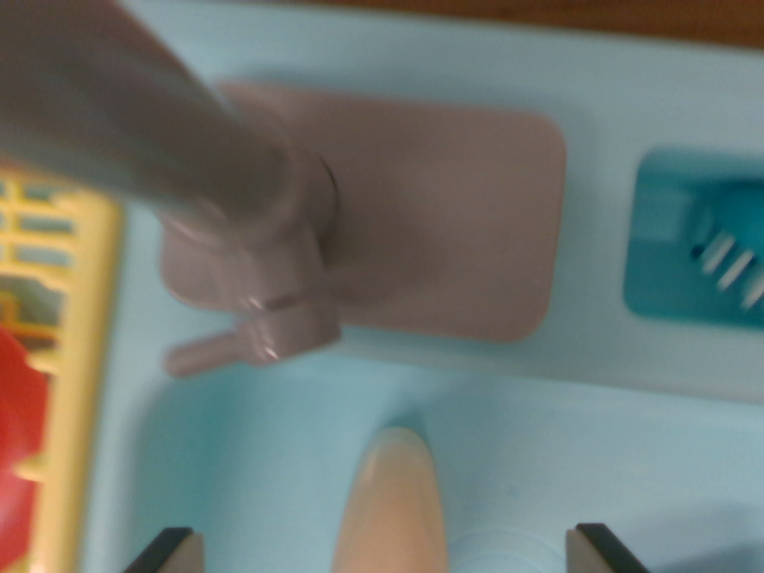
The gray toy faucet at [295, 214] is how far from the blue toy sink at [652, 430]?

15.7cm

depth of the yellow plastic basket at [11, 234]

20.7cm

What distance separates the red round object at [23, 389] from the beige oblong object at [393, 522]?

11.9cm

